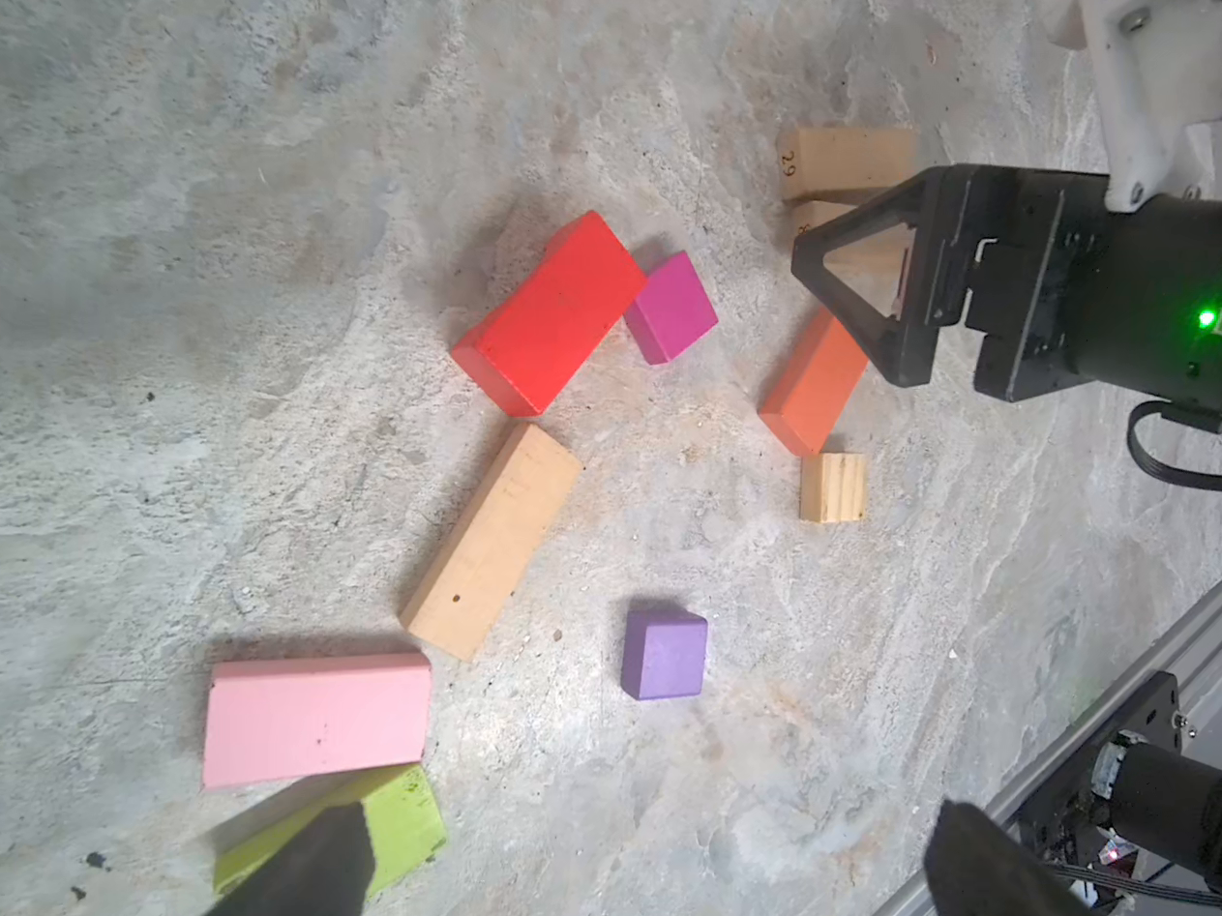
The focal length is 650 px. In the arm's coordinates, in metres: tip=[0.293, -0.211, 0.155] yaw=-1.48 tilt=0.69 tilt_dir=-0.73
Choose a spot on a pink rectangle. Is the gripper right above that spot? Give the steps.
Pink rectangle: at (317, 715)
Going straight down, the gripper lands at: (427, 628)
Error right in the image ~ -0.032 m
Error up in the image ~ -0.019 m
Image right, in the arm's axes = (cos(yaw), sin(yaw)) = (cos(-1.48), sin(-1.48)) = (0.091, -0.996)
Image up, in the arm's axes = (-sin(yaw), cos(yaw)) = (0.996, 0.091)
Move = error right * image right + error up * image up = -0.032 * (0.091, -0.996) + (-0.019) * (0.996, 0.091) = (-0.022, 0.030) m
New position = tip + move = (0.293, -0.211) + (-0.022, 0.030) = (0.271, -0.181) m
Length of the move = sqrt((-0.022)**2 + 0.030**2) = 0.037 m
Lined up (within 0.02 m)? 0.037 >= 0.02, so no
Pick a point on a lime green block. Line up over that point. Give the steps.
Lime green block: at (395, 796)
Going straight down, the gripper lands at: (427, 628)
Error right in the image ~ -0.010 m
Error up in the image ~ -0.048 m
Image right, in the arm's axes = (cos(yaw), sin(yaw)) = (cos(-1.48), sin(-1.48)) = (0.091, -0.996)
Image up, in the arm's axes = (-sin(yaw), cos(yaw)) = (0.996, 0.091)
Move = error right * image right + error up * image up = -0.010 * (0.091, -0.996) + (-0.048) * (0.996, 0.091) = (-0.049, 0.006) m
New position = tip + move = (0.293, -0.211) + (-0.049, 0.006) = (0.244, -0.205) m
Length of the move = sqrt((-0.049)**2 + 0.006**2) = 0.049 m
Lined up to begin with (within 0.02 m)? 0.049 >= 0.02, so no
